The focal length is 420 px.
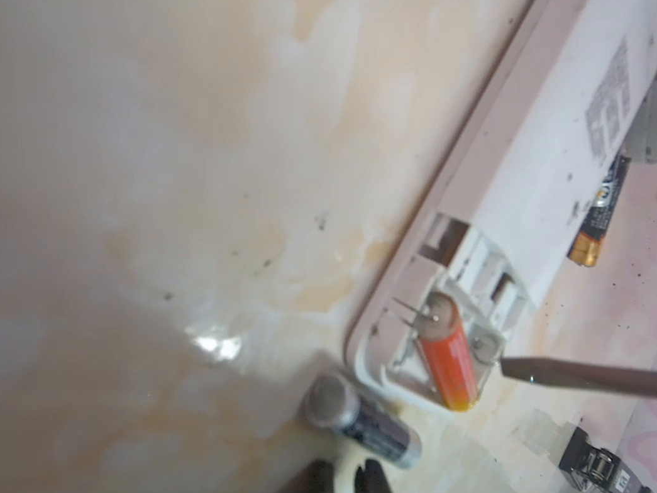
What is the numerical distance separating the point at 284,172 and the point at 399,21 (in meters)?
0.03

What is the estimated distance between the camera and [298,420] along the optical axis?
0.09 m

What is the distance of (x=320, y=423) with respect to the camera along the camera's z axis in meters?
0.08

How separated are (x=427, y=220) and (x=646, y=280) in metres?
0.35

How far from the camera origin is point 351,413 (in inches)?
3.22

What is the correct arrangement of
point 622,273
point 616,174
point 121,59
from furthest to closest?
point 622,273 > point 616,174 > point 121,59

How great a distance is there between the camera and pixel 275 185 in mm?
64

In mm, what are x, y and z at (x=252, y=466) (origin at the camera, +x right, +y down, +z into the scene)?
(-14, 39, 80)

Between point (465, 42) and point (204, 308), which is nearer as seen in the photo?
point (204, 308)

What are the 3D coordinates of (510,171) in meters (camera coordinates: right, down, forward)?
(0.037, -0.014, 0.084)

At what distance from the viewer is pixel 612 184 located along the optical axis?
155mm

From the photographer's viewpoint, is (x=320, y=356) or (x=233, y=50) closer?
(x=233, y=50)

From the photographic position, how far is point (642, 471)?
0.65m

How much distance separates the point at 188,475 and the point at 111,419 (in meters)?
0.02

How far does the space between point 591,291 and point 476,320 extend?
16.0 cm

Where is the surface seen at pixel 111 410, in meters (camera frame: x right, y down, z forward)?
(-0.029, 0.021, 0.058)

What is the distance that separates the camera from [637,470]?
65.7cm

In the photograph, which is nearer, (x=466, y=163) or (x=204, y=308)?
(x=204, y=308)

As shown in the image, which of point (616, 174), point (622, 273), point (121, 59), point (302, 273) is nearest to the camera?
point (121, 59)

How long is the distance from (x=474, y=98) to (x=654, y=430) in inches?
31.39

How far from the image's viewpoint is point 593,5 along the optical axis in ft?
0.29

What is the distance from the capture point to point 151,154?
2.01 inches

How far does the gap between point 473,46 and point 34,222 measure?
83 mm
